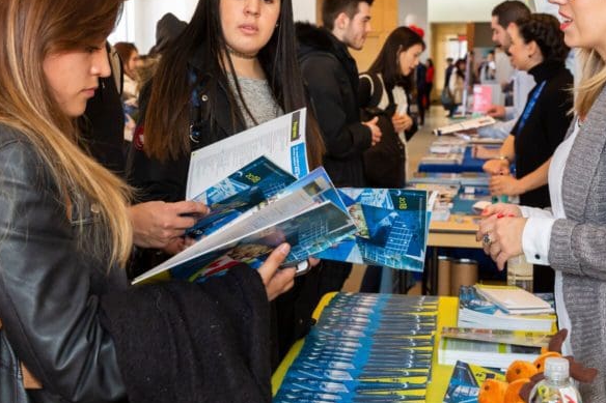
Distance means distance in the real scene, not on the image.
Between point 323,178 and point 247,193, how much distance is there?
18 cm

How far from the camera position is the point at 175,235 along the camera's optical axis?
4.99 feet

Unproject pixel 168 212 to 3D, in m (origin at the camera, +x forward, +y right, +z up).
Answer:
(1.46, -0.22, -0.02)

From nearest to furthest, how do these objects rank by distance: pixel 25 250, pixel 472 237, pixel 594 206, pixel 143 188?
1. pixel 25 250
2. pixel 594 206
3. pixel 143 188
4. pixel 472 237

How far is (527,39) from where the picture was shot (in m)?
4.00

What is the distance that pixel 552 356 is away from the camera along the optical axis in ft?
4.00

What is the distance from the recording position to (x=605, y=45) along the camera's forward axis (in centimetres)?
167

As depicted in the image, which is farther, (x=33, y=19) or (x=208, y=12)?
(x=208, y=12)

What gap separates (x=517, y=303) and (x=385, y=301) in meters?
0.34

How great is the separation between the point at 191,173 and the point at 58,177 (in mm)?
591

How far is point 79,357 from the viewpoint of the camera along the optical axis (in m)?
1.00

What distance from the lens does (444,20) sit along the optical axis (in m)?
25.1

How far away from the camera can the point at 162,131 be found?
2006mm

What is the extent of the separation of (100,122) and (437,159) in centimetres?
401

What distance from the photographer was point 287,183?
1201 mm

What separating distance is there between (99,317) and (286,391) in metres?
0.63

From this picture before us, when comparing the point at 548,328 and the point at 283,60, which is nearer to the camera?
the point at 548,328

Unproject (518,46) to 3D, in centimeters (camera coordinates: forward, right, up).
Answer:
(405, 99, 72)

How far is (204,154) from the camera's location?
1.60m

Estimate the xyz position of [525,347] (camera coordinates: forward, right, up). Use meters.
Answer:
(1.75, 0.43, -0.28)

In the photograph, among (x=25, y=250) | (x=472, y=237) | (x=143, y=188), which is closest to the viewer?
(x=25, y=250)

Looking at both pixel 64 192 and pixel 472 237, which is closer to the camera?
pixel 64 192

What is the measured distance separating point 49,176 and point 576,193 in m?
1.01
